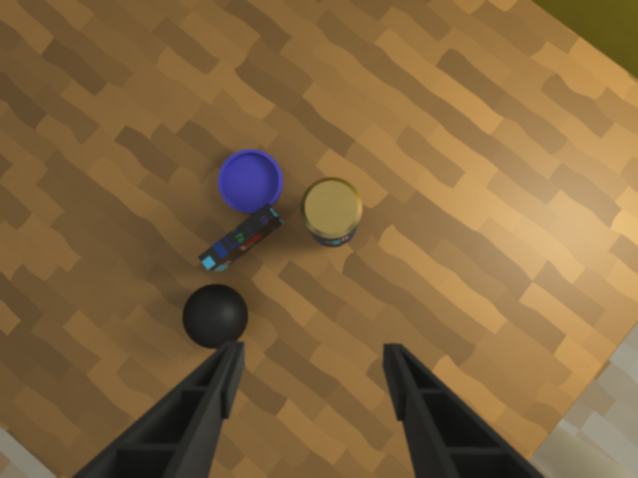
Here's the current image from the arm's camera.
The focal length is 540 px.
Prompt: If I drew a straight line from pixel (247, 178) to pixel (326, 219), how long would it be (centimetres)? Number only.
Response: 17

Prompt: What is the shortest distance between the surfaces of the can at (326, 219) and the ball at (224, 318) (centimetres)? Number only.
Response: 10

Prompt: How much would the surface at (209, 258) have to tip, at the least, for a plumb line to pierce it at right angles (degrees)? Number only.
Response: 1

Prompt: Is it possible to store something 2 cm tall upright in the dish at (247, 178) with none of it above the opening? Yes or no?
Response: no

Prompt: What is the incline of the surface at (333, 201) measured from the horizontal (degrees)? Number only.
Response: 0

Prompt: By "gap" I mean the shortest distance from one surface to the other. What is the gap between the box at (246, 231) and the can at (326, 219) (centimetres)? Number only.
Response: 3

